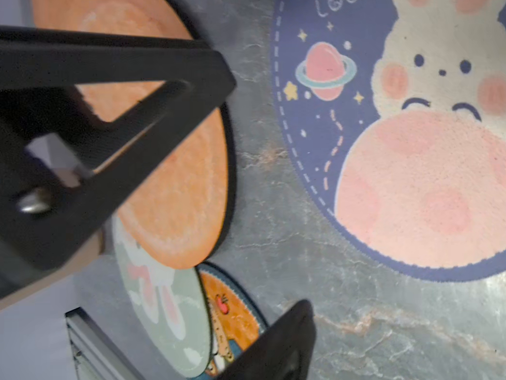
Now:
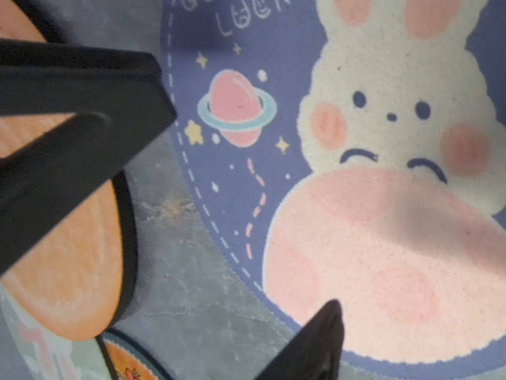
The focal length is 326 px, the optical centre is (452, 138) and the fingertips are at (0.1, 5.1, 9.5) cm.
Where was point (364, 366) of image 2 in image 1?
[410, 274]
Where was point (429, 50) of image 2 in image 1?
[472, 22]
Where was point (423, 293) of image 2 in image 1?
[459, 208]
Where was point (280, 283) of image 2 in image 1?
[348, 208]
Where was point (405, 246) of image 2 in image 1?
[447, 172]
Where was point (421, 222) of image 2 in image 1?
[460, 152]
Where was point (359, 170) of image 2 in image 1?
[415, 114]
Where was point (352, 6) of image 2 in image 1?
out of view
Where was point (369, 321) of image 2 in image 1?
[416, 235]
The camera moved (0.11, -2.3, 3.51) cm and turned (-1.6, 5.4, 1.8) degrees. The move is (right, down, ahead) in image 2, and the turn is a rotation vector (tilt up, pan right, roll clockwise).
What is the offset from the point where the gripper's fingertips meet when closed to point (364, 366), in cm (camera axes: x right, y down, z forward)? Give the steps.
Same point in image 1: (410, 274)
Lens distortion: small
With the camera's turn undone = (410, 274) rotated by (1.6, -5.4, -1.8) degrees = (383, 267)
Shift in y = 267 − 366 = -99 px
Pixels from centre = 267 − 138 = 129 px
Depth = (focal length × move down − pixels from centre × move ahead) ÷ shift = (326 × (-2.3) − 129 × 3.51) ÷ (-99) = (-749.8 − 452.79) ÷ (-99) = -1202.59 ÷ (-99) = 12.1 cm
Right of the camera ≈ -3.3 cm
Down from the camera ≈ 7.9 cm
Offset = (right, down, depth) − fingertips = (-3.3, 7.9, 12.1) − (0.1, 5.1, 9.5) = (-3.4, 2.8, 2.6) cm
Between the fingers? no
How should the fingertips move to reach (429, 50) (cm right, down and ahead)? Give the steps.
Same point in image 1: (472, 22)
Lens distortion: small, but non-square pixels can throw off triangulation
Depth ≈ 9.2 cm
Right of the camera ≈ -0.6 cm
Down from the camera ≈ -2.3 cm
Offset = (right, down, depth) − fingertips = (-0.6, -2.3, 9.2) − (0.1, 5.1, 9.5) = (-0.7, -7.4, -0.3) cm
Between the fingers? no
